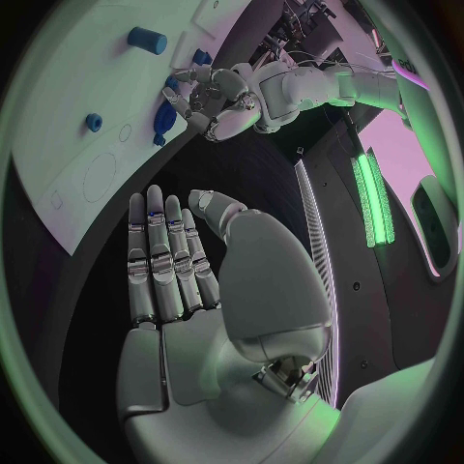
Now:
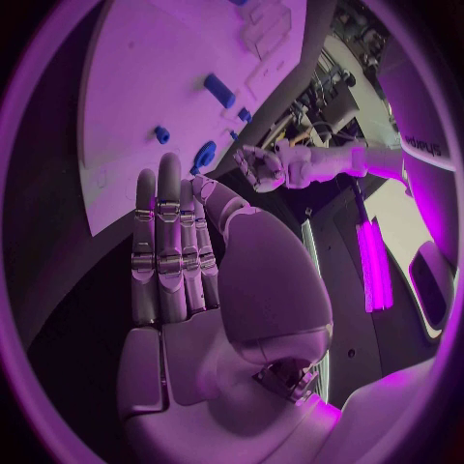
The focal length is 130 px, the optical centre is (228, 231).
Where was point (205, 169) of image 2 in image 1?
[171, 133]
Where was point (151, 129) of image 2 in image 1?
[81, 122]
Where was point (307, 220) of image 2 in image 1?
[300, 160]
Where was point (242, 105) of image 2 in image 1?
[194, 48]
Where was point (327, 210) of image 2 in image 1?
[319, 146]
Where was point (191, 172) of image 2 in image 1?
[156, 142]
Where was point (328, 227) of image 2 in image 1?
[322, 164]
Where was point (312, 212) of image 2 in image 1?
[304, 150]
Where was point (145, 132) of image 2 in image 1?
[76, 130]
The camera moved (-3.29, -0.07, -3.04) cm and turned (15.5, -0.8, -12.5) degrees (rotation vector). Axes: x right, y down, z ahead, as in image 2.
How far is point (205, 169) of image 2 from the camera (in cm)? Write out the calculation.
Match in image 1: (171, 133)
Lens distortion: too large to triangulate
Estimated depth ≈ 37.1 cm
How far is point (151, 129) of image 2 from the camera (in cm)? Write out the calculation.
Match in image 1: (81, 122)
Lens distortion: too large to triangulate
Estimated depth ≈ 11.2 cm
